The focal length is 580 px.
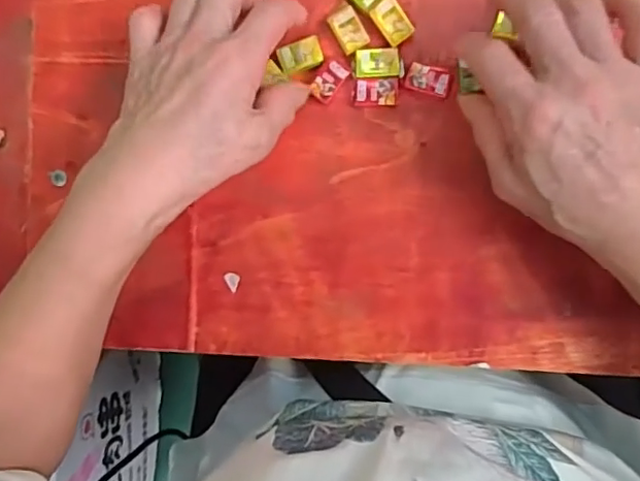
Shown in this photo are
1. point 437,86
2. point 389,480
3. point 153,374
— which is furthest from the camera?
point 153,374

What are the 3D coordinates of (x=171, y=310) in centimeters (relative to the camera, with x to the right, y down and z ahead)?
(-9.4, 4.4, 37.0)

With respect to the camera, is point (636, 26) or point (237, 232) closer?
point (636, 26)

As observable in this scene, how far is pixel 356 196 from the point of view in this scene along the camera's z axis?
1.172 feet

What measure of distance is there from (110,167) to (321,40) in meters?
0.153

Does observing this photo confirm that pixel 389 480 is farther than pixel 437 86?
No

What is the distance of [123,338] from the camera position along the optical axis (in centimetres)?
37.3

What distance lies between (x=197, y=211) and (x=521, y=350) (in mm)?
215

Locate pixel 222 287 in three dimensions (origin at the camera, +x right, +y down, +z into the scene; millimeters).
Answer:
(-62, 30, 368)

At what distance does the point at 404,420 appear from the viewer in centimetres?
30.0

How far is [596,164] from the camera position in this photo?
0.877 ft

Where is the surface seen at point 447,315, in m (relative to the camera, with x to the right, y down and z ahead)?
(0.077, 0.045, 0.351)

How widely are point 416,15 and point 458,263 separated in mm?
151

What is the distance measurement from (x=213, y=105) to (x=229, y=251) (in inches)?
4.34

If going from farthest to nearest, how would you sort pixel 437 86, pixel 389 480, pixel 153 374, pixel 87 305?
1. pixel 153 374
2. pixel 437 86
3. pixel 87 305
4. pixel 389 480

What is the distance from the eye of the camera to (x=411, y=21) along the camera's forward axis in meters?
0.348

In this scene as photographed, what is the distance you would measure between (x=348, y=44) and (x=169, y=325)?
20.5cm

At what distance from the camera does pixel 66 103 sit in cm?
37.7

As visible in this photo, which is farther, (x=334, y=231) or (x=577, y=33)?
(x=334, y=231)

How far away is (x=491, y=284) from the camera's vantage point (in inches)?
13.70

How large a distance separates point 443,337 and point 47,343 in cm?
21.9

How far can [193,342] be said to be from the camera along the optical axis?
36.9cm

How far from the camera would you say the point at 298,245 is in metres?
0.361
